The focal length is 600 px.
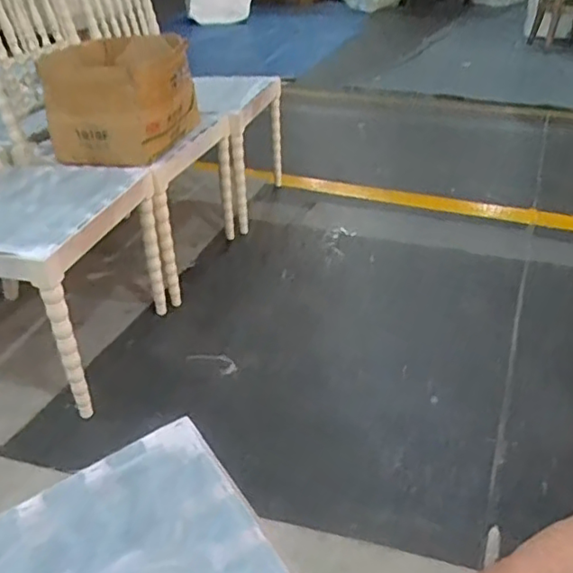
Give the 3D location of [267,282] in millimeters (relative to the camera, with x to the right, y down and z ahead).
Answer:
(-58, -12, 1791)

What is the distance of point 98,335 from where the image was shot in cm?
162.8

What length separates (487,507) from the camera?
1140 mm

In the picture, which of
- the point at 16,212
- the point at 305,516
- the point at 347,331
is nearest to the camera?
the point at 305,516

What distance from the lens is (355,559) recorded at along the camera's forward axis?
1.068 m

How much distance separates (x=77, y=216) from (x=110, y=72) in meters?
0.384

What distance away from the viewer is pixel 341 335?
1.595 metres

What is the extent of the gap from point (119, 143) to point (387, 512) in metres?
1.077

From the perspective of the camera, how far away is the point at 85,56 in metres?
1.621

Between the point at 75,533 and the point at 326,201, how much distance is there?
186.7 cm

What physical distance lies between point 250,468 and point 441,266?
3.060 feet

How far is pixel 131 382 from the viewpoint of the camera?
59.47 inches

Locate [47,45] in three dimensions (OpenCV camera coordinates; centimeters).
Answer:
(-69.8, -70.3, 174.5)

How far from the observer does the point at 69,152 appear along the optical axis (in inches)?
60.59

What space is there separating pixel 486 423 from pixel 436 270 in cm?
60.7

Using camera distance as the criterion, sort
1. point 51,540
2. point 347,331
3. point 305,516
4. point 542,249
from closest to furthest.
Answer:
point 51,540 → point 305,516 → point 347,331 → point 542,249

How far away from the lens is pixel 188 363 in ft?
5.030

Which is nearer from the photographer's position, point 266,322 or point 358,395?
point 358,395

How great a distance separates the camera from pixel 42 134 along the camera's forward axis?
168.0 cm

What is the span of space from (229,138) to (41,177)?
0.603 meters

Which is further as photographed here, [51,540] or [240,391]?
[240,391]

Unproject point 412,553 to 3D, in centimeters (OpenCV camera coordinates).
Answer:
(22.6, 48.0, 107.3)

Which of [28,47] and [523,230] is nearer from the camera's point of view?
[28,47]
